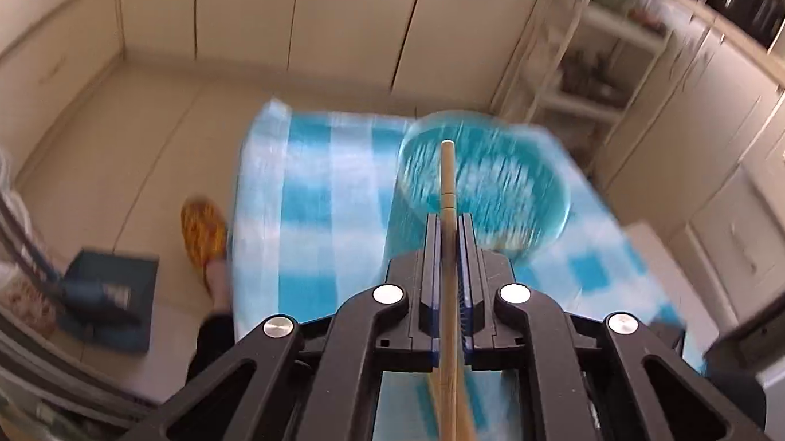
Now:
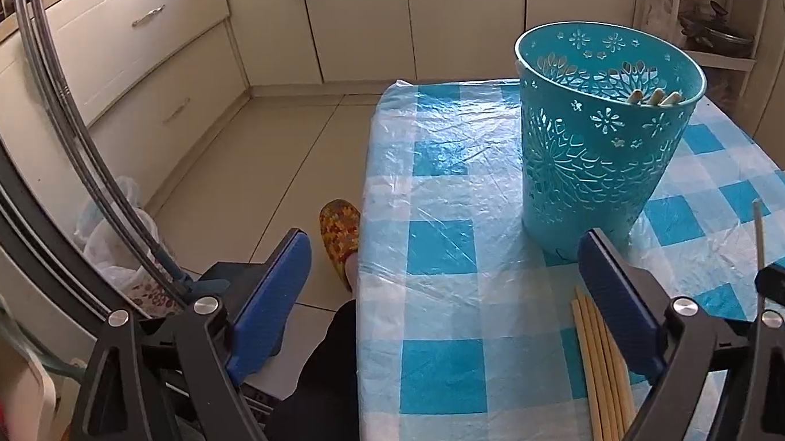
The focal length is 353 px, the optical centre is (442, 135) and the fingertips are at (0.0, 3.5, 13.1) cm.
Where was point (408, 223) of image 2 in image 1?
[276, 277]
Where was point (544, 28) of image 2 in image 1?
[430, 120]
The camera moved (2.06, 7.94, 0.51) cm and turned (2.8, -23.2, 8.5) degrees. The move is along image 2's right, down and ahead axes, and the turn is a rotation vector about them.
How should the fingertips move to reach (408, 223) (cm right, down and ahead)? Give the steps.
In image 1: (276, 277)
Lens distortion: too large to triangulate
Estimated depth ≈ 30.3 cm
Right of the camera ≈ -3.0 cm
Down from the camera ≈ 7.8 cm
Offset = (right, down, depth) − fingertips = (-3.0, 7.8, 30.3) − (0.0, 3.5, 13.1) = (-3.0, 4.3, 17.2) cm
Is that point where the fingertips would close? no
